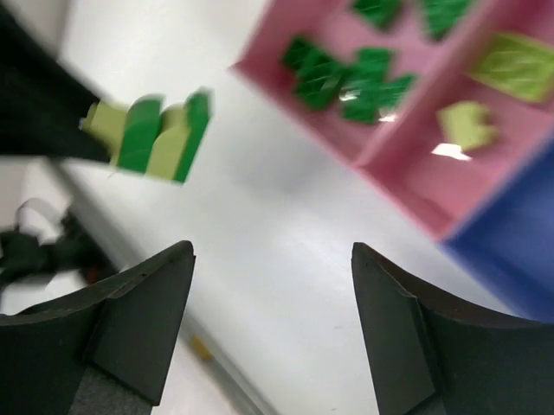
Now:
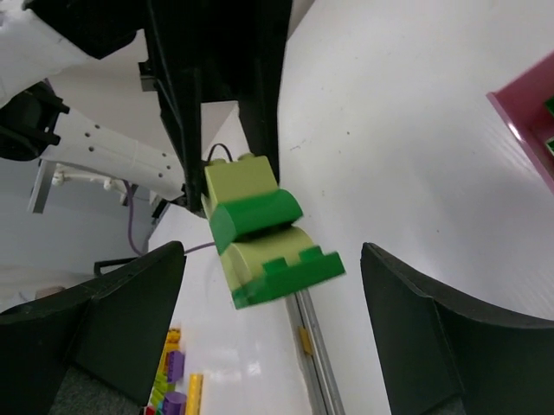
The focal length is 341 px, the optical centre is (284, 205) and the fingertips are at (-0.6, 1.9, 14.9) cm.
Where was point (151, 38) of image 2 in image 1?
out of view
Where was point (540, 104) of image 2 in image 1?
[275, 62]
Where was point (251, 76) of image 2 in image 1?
out of view
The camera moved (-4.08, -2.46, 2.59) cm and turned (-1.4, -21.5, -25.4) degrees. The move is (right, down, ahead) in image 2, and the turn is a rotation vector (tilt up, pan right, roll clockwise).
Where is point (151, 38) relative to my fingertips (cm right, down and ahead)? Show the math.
In image 1: out of view, so can't triangulate
Estimated depth ≈ 16.4 cm
Right of the camera = (x - centre x) * depth / focal length = (151 - 284) * 16.4 / 341 = -6.4 cm
Down from the camera = (y - centre y) * depth / focal length = (38 - 205) * 16.4 / 341 = -8.0 cm
From the fingertips = (right, down, depth) - fingertips = (-6.4, -8.0, 16.4) - (-0.6, 1.9, 14.9) = (-5.8, -9.9, 1.5) cm
Would the fingertips close on that exact spot? no
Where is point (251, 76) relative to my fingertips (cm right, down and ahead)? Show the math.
In image 1: out of view, so can't triangulate
Estimated depth ≈ 17.6 cm
Right of the camera = (x - centre x) * depth / focal length = (251 - 284) * 17.6 / 341 = -1.7 cm
Down from the camera = (y - centre y) * depth / focal length = (76 - 205) * 17.6 / 341 = -6.7 cm
From the fingertips = (right, down, depth) - fingertips = (-1.7, -6.7, 17.6) - (-0.6, 1.9, 14.9) = (-1.1, -8.6, 2.7) cm
Would the fingertips close on that exact spot? no
